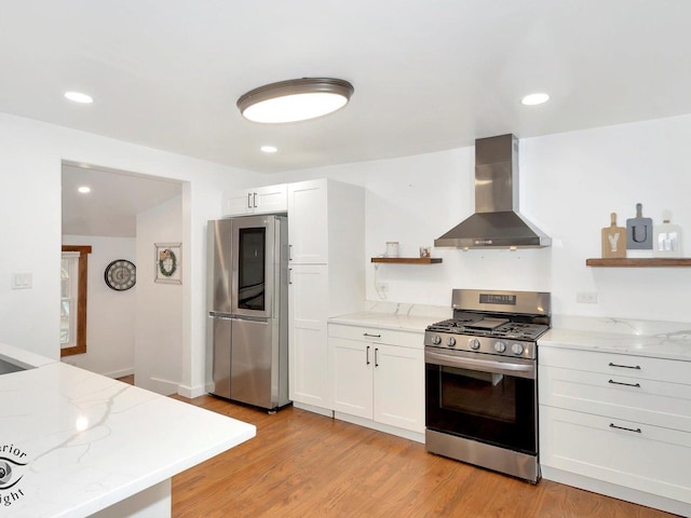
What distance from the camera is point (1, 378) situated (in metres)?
1.68

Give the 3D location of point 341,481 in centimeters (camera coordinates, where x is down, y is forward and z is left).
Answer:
(140, 262, 2)

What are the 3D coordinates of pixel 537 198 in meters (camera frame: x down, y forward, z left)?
(-0.47, 3.23, -1.49)

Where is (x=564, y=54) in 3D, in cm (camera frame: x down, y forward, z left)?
(-96, 195, -102)

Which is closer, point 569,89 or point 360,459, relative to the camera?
point 569,89

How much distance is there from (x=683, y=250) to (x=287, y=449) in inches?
119

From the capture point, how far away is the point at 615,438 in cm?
240

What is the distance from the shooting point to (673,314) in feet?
8.95

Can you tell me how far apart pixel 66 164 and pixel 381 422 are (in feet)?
10.3

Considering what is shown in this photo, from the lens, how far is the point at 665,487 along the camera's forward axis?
2262mm

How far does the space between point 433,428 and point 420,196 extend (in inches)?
77.3

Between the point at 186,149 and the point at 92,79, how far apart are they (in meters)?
1.47

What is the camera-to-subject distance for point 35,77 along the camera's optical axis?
7.26ft

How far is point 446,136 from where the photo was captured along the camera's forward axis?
3248 mm

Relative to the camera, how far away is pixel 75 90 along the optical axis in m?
2.38

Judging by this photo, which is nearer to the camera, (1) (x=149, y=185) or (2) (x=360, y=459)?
(2) (x=360, y=459)

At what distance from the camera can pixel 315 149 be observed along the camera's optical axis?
12.1 ft

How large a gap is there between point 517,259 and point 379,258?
1.18 meters

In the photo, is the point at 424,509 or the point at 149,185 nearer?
the point at 424,509

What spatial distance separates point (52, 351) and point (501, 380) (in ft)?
10.3

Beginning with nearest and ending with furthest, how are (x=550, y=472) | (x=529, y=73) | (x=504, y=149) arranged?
1. (x=529, y=73)
2. (x=550, y=472)
3. (x=504, y=149)

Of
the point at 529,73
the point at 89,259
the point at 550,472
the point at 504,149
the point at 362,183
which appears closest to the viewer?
the point at 529,73

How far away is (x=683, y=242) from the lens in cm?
272
